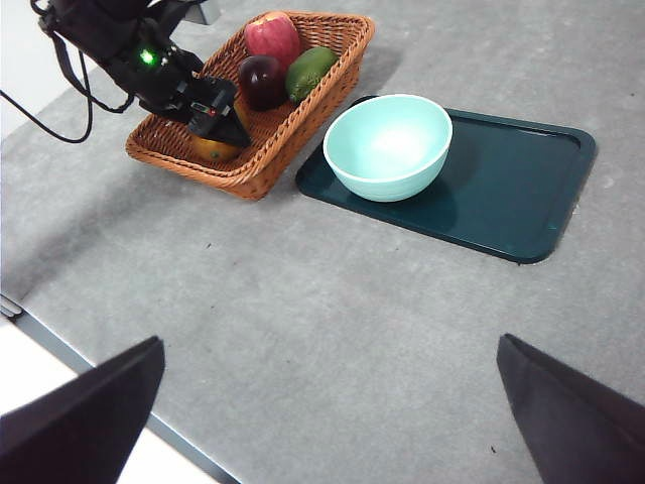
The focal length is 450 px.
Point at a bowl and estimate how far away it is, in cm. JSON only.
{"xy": [388, 145], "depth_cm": 47.1}
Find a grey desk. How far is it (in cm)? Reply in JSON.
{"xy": [302, 333], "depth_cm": 38.5}
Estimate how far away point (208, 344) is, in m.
0.400
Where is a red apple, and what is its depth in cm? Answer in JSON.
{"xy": [273, 39], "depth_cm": 56.3}
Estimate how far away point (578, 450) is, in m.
0.089
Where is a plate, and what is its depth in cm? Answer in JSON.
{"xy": [503, 193], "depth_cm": 41.9}
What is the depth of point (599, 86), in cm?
47.8
